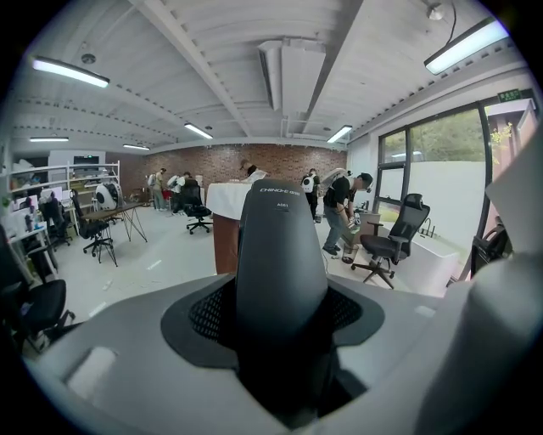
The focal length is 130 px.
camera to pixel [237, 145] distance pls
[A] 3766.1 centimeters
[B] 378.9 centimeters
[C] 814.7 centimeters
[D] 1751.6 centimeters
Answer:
B
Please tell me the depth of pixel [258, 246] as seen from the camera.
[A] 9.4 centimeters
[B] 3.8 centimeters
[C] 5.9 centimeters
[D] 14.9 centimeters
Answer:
A
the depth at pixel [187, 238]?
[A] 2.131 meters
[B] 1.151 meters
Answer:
A
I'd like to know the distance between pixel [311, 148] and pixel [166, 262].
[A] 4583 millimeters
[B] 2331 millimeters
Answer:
A
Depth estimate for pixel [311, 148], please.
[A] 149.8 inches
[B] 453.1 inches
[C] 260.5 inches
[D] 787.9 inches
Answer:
A
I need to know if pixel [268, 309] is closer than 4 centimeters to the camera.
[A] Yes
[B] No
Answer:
B
